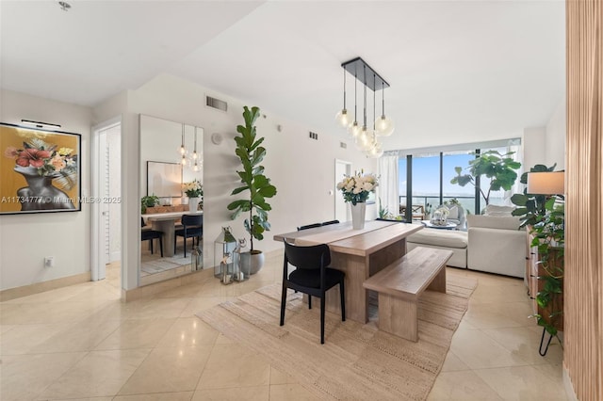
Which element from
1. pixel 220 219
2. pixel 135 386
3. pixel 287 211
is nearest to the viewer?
pixel 135 386

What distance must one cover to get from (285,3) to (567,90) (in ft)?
6.27

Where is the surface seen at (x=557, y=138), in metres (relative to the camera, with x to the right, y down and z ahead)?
(4.41, -1.06, 4.33)

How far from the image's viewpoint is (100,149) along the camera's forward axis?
344cm

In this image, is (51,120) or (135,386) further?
(51,120)

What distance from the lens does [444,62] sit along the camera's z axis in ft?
9.12

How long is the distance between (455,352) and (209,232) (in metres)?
3.08

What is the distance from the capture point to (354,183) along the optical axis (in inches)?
111

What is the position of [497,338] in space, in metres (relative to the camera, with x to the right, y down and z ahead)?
(1.61, 1.14, 2.07)

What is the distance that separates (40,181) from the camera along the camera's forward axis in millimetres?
2951

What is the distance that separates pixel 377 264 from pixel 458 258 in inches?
72.9

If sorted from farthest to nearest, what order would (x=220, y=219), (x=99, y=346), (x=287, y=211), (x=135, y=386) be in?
(x=287, y=211)
(x=220, y=219)
(x=99, y=346)
(x=135, y=386)

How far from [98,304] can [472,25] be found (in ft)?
14.9

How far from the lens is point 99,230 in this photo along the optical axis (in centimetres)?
344

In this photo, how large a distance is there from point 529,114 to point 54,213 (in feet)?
24.9

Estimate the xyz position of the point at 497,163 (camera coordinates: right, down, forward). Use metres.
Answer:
(4.38, -0.83, 5.61)

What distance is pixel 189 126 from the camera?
3.33 metres

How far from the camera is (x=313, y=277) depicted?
2229 millimetres

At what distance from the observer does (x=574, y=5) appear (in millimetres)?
1305

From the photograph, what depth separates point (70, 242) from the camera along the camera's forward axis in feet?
10.5

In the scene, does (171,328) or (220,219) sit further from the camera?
(220,219)

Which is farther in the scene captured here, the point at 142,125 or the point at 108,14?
the point at 142,125

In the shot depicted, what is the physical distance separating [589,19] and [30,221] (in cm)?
489
